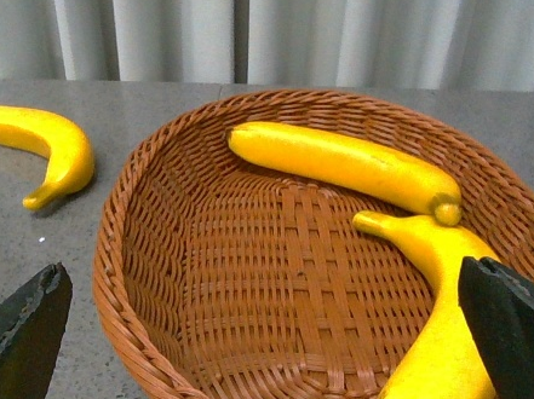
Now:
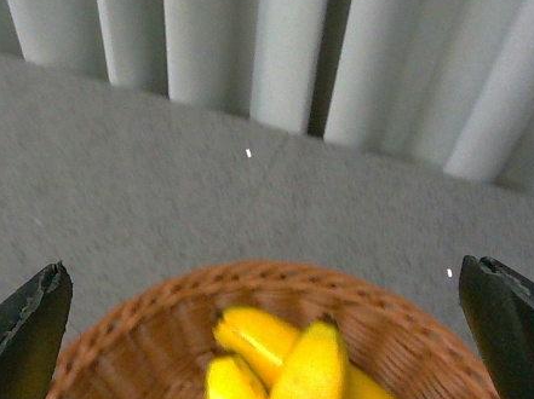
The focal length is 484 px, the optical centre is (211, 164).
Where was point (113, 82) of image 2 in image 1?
[70, 78]
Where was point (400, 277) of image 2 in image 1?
hidden
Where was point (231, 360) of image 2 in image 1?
[254, 130]
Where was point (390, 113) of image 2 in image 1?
[289, 54]
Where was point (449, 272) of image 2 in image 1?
hidden
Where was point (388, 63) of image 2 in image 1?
[281, 13]
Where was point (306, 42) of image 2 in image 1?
[224, 8]
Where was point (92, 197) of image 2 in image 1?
[90, 132]
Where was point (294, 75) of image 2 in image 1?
[218, 36]
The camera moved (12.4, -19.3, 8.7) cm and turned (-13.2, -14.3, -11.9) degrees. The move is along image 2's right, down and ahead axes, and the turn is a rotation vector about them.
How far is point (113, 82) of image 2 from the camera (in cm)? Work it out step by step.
Same point in image 1: (70, 78)
Lens distortion: small
With the camera's turn undone = (70, 78) rotated by (13.2, 14.3, 11.9) degrees = (222, -55)
Shift in y = -55 - 82 = -137 px
Pixels from centre = -55 - 164 = -219 px
Depth = (focal length * move down - pixels from centre * move ahead) / shift = (484 * (-19.3) - (-219) * 8.7) / (-137) = (-9341.2 - (-1905.3)) / (-137) = -7435.9 / (-137) = 54.3 cm
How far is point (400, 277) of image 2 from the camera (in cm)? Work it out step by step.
Same point in image 1: hidden, so can't triangulate
Depth by eye ~ 35.8 cm
